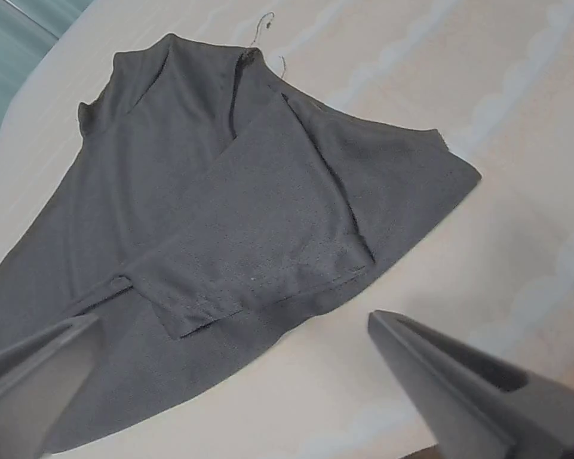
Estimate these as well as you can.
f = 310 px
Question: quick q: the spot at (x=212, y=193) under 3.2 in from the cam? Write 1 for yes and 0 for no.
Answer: 0

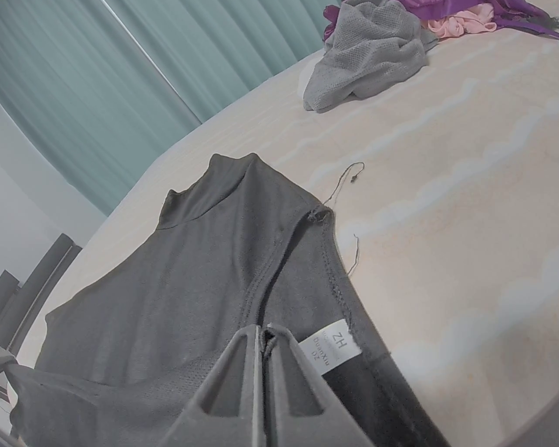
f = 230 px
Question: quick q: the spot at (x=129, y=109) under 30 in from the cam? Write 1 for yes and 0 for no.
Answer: 0

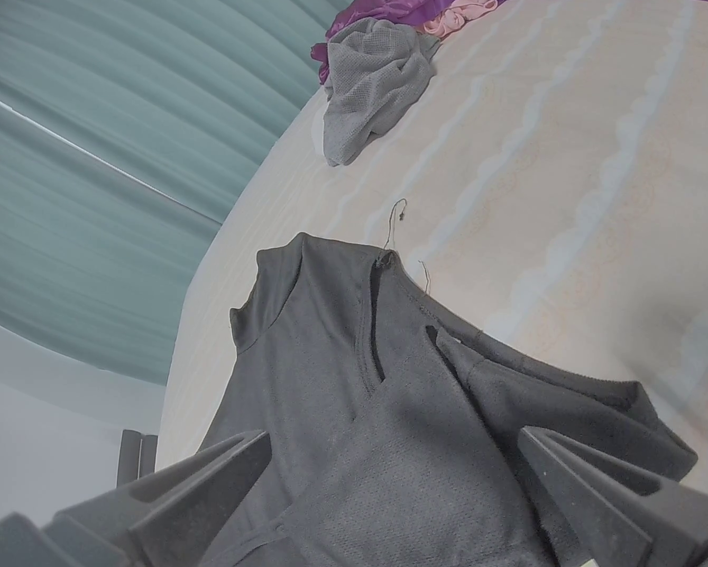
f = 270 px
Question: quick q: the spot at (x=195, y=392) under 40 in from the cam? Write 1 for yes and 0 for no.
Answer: 1

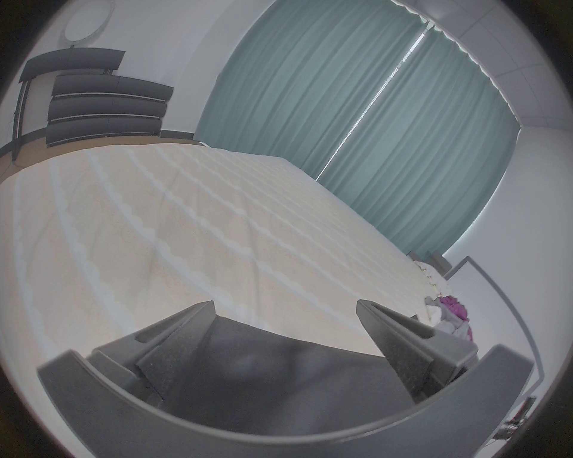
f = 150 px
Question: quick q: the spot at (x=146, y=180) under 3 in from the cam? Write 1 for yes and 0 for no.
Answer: 0

